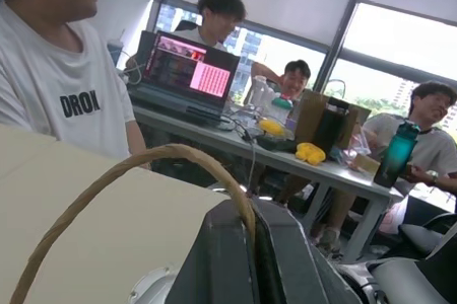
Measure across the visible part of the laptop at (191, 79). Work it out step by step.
Physical span ≈ 30.3 cm
Endpoints: (146, 65), (228, 92)
Apparent span = √((228 − 146)² + (92 − 65)²) = 86 px
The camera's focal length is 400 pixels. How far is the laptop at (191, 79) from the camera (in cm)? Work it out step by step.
Depth = focal length × physical span ÷ apparent span = 400 × 30.3 ÷ 86 = 140.9 cm
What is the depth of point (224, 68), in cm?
134.9
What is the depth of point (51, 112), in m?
0.85
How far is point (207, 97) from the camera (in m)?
1.39
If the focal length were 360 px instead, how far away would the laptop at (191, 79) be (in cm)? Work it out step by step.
Depth = focal length × physical span ÷ apparent span = 360 × 30.3 ÷ 86 = 126.8 cm
